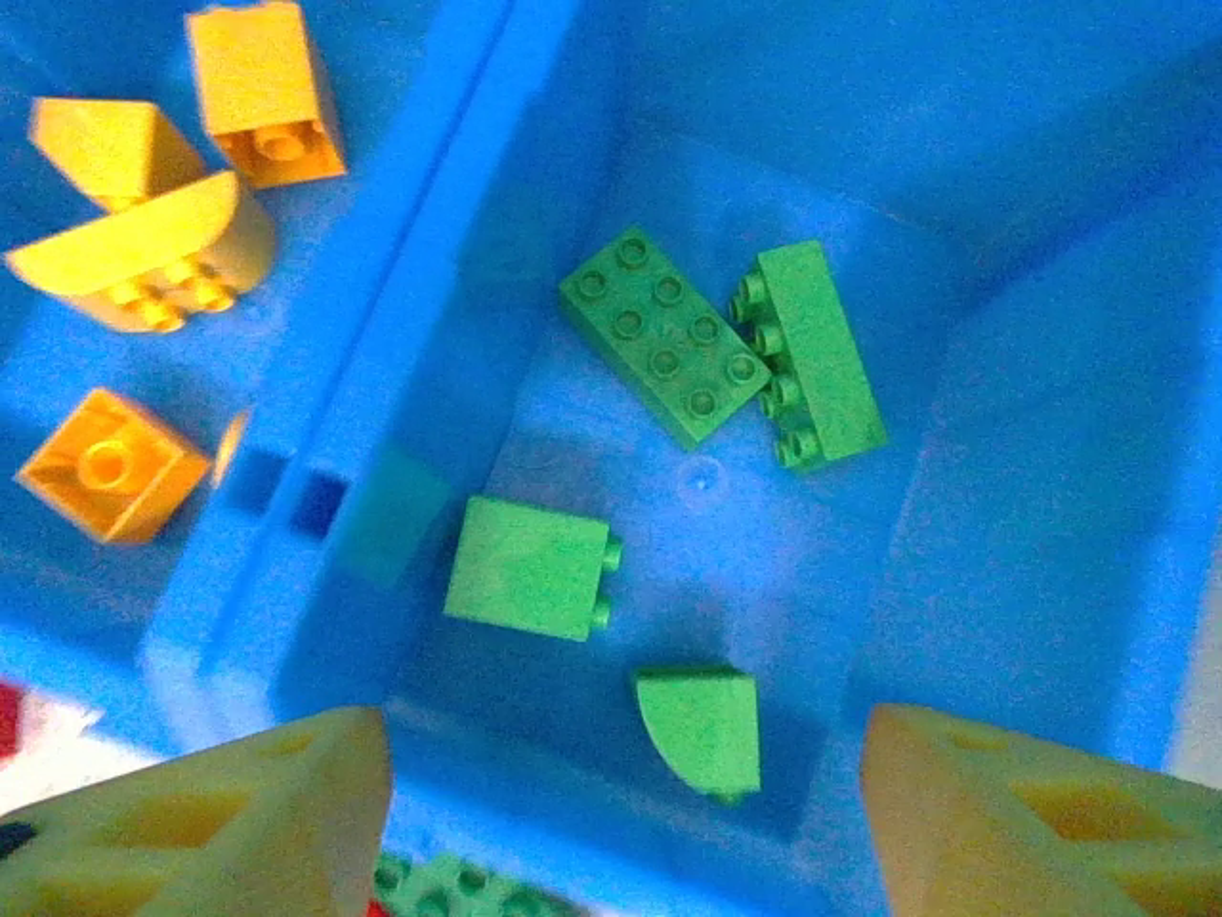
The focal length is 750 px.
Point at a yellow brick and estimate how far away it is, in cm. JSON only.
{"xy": [180, 253], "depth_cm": 20.5}
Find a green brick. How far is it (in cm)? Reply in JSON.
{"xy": [631, 304], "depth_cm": 21.9}
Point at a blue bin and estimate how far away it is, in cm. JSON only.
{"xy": [79, 600], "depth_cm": 20.5}
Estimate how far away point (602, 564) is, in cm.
19.7
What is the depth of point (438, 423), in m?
0.153
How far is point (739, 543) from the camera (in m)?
0.233
